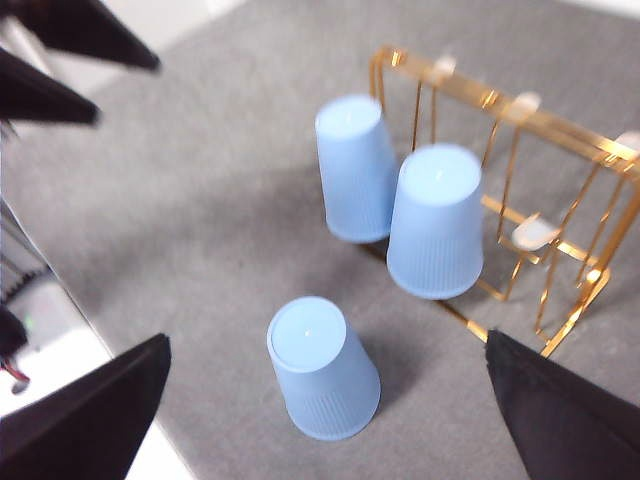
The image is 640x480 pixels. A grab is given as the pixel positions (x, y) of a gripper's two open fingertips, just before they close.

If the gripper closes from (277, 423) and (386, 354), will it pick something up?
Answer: No

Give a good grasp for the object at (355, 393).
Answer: [[266, 390], [369, 336]]

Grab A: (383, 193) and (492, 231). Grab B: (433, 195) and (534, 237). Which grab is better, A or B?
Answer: A

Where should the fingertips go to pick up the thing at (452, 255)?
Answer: [[380, 211], [495, 213]]

